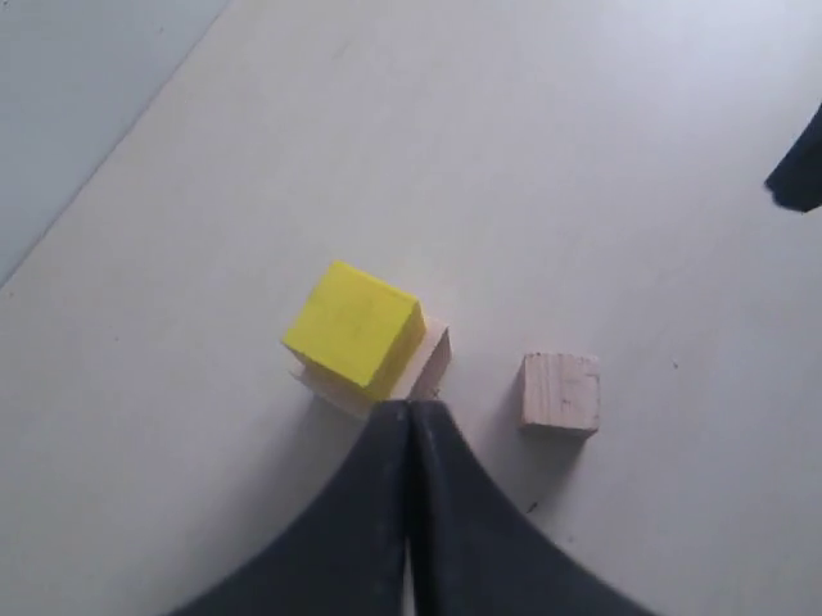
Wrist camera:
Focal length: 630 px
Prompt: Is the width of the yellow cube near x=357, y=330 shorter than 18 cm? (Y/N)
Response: Y

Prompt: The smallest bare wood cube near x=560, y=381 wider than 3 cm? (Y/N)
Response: Y

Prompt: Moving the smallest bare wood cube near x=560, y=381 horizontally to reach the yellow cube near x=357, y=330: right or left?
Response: left

